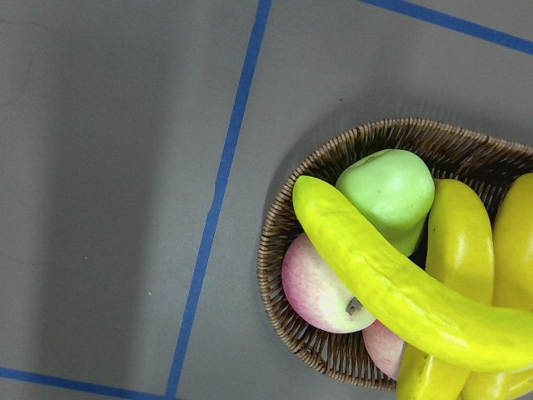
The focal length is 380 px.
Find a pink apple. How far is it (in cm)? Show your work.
Pixel: (316, 287)
Opposite edges: (285, 255), (350, 333)
Apparent size = sqrt((350 - 285)^2 + (333 - 255)^2) = 102 px
Real size: about 7.4 cm
Distance from the camera = focal length * real size / apparent size = 380 * 7.4 / 102 = 27.6 cm
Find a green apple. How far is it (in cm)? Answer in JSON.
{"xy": [387, 187], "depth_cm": 26.8}
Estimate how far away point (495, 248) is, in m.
0.263
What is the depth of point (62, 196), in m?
0.322
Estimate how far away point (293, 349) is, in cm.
31.4
